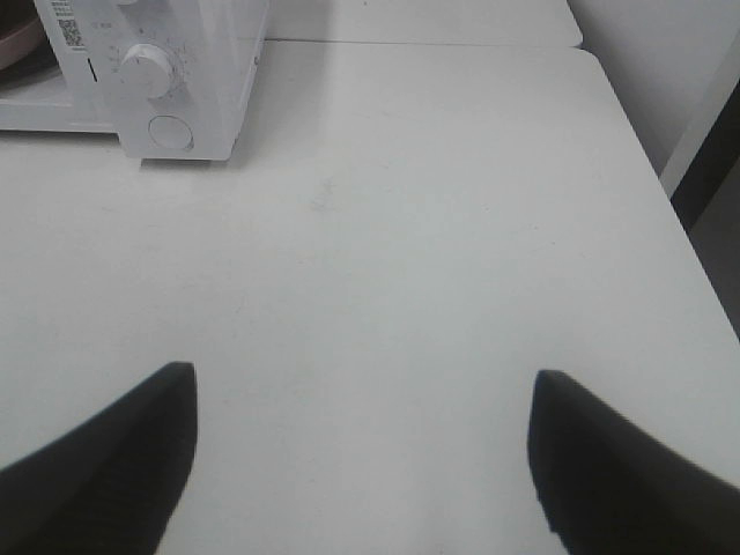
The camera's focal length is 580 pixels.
If I want the fingers aimed exactly at the microwave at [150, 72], how do I shift them without going forward?
Answer: Left: 157 mm and up: 46 mm
Please tell me the depth of the microwave as seen from the camera.
Answer: About 436 mm
